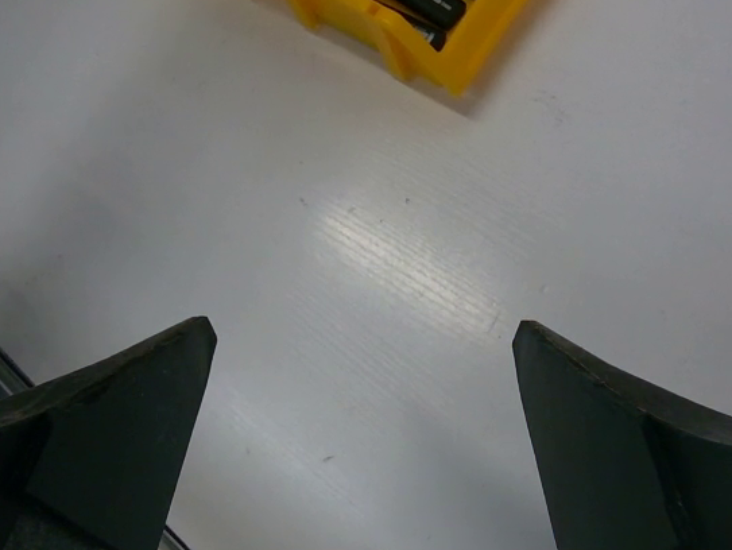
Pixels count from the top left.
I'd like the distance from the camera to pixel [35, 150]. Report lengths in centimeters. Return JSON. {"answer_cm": 47.1}
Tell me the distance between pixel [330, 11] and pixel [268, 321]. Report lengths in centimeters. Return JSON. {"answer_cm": 22.1}
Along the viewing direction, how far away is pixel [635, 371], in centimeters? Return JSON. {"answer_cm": 30.3}
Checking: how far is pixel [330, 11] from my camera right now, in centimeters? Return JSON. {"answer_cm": 36.3}
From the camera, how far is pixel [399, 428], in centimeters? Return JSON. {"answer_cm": 33.6}
